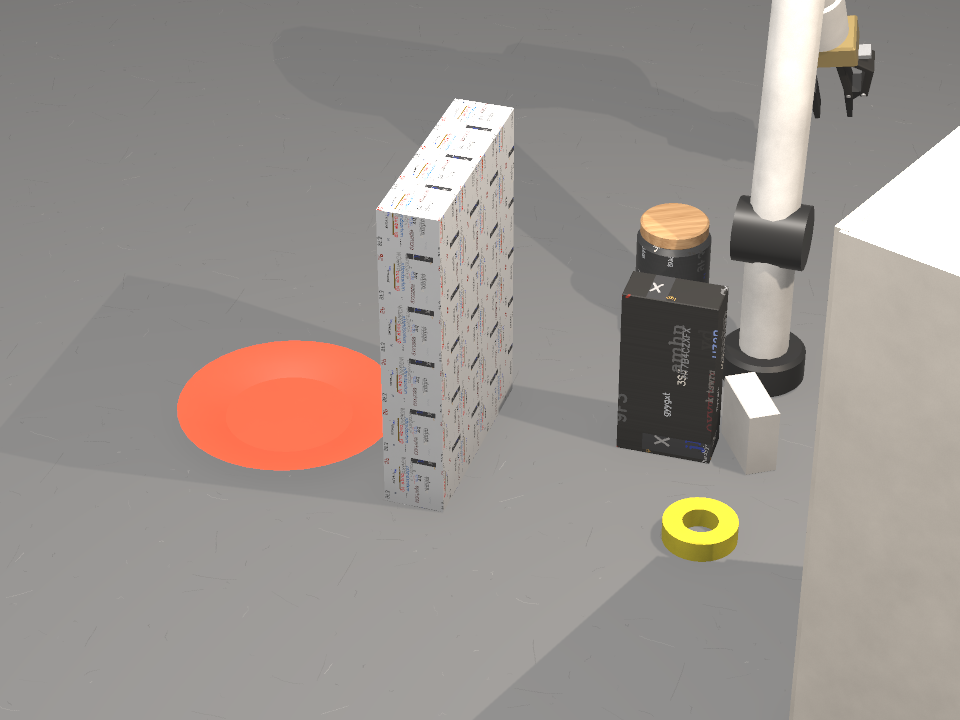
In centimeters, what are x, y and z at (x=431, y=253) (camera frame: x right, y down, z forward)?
(-4.0, -8.8, 205.1)

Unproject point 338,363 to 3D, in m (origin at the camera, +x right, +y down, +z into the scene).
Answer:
(-0.136, 0.003, 2.374)

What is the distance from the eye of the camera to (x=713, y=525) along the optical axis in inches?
85.76

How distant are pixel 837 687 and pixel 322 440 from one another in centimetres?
60.1

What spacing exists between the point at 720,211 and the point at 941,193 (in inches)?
35.61

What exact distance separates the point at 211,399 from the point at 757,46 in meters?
0.93

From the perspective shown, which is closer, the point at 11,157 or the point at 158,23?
the point at 11,157

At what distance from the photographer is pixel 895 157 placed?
2719 mm

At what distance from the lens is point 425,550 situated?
2160 mm

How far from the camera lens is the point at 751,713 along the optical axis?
1989mm

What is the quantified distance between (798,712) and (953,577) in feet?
0.73

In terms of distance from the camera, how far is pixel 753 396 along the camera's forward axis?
2.24m

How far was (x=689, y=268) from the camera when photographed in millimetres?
2389

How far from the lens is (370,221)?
2611 millimetres

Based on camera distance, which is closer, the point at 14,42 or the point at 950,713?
the point at 950,713

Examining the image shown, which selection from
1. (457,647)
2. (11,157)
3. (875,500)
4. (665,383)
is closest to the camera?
(875,500)

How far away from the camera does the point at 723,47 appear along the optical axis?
2.93 m

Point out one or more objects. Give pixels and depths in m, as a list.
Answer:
- plate (284,405): 2.332 m
- box (446,302): 2.093 m
